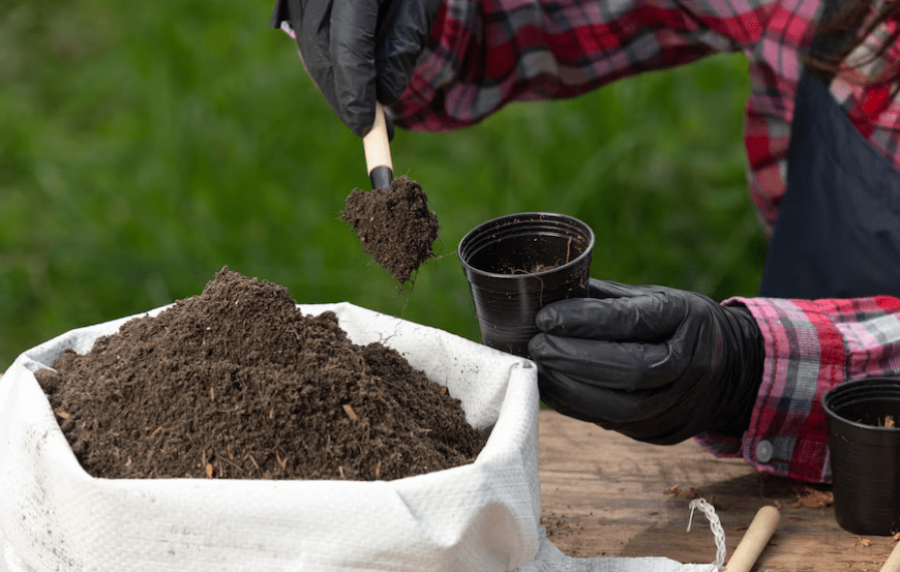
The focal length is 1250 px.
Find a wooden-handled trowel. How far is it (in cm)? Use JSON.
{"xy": [379, 152], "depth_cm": 77.6}
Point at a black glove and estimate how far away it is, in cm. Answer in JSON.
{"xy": [649, 362], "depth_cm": 70.9}
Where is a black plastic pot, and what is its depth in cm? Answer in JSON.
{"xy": [523, 272], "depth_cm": 73.8}
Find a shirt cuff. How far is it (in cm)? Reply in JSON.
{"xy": [788, 391], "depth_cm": 79.3}
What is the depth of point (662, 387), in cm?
73.5
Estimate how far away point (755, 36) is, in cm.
97.8
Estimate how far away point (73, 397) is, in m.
0.67
